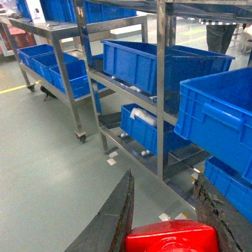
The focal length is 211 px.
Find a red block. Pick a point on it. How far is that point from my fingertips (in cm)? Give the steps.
Where the fingertips would meet: pixel (163, 178), depth ≈ 10.1 cm
Red block: pixel (172, 237), depth ≈ 7.3 cm
Ahead = object depth − fingertip depth = 7.3 − 10.1 = -2.8 cm
Right of the fingertips ≈ 0.1 cm
Down from the fingertips ≈ 1.5 cm
Straight-line distance = √(ahead² + right² + down²) = √((-2.8)² + 0.1² + 1.5²) = 3.2 cm
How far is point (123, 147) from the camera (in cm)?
130.1
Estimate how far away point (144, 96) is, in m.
0.955
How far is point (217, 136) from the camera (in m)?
0.547
